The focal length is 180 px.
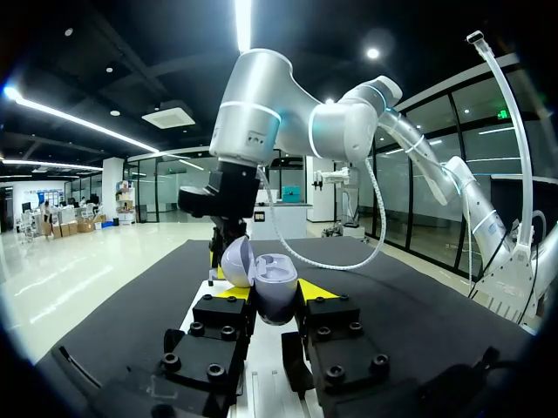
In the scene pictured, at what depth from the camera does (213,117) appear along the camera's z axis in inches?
140.25

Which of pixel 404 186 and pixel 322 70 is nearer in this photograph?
pixel 322 70

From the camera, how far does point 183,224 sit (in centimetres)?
459.7

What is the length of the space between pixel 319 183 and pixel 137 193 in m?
5.53

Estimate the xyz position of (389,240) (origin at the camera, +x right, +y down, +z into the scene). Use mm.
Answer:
(1895, 507, 2834)

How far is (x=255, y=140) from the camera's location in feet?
0.76

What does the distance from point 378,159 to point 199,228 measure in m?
4.34

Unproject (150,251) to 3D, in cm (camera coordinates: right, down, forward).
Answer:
(-208.8, 61.9, 231.9)

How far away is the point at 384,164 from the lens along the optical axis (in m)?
3.10

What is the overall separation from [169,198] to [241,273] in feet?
18.75

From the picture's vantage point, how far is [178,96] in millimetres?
2456

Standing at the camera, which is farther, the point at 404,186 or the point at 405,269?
the point at 404,186

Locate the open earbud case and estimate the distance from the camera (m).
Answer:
[268, 284], 0.104 m

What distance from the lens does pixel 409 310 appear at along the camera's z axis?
209mm

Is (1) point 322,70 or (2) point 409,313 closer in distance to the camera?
(2) point 409,313

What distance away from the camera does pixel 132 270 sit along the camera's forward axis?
1.60 metres

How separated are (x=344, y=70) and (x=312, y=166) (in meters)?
2.83

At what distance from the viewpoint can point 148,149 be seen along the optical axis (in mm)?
4184
